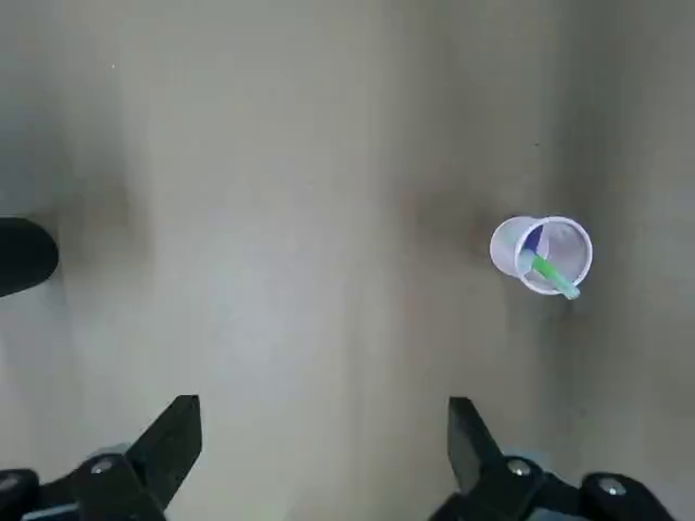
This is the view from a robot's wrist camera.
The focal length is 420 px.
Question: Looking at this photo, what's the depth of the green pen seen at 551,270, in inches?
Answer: The green pen seen at 551,270 sits about 18.9 in away.

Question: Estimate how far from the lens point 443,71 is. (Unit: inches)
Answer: Point 443,71 sits about 21.1 in away.

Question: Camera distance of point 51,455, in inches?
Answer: Point 51,455 sits about 24.1 in away.

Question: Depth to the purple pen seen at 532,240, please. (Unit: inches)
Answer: The depth is 20.7 in.

